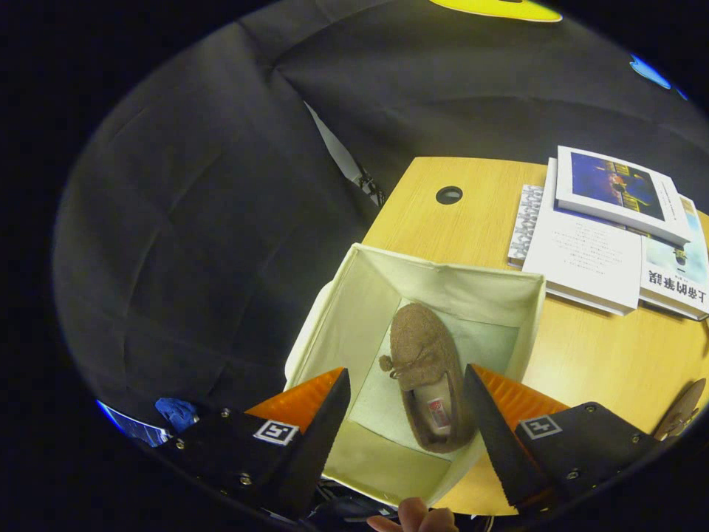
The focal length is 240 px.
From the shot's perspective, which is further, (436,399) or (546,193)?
(546,193)

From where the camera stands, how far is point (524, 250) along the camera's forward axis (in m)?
0.282

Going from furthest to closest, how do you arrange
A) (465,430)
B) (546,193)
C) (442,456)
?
(546,193) > (442,456) > (465,430)

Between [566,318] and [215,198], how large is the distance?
2.636ft

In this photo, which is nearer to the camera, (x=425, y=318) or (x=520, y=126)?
(x=425, y=318)

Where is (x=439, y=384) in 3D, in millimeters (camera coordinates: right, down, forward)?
(89, 154, 230)

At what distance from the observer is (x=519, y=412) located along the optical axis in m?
0.066

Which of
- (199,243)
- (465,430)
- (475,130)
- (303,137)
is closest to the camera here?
(465,430)

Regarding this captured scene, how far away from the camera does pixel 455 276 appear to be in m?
0.206

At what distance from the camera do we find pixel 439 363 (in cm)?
24.1

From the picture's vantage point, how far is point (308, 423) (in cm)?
8.1

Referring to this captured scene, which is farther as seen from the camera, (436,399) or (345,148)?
(345,148)

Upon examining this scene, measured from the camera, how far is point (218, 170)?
0.536m

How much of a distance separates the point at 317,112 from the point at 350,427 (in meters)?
0.954

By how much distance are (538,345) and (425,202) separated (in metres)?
0.386

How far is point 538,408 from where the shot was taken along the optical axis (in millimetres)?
64

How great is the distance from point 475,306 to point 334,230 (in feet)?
2.238

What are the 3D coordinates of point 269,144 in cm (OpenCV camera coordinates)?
(-27.0, -40.2, 59.8)

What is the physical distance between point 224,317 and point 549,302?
0.807m

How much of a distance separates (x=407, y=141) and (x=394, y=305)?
53.7 centimetres

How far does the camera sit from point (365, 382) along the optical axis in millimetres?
345

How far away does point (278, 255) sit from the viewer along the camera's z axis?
748mm

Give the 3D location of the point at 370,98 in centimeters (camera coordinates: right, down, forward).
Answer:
(0.9, -51.3, 50.1)
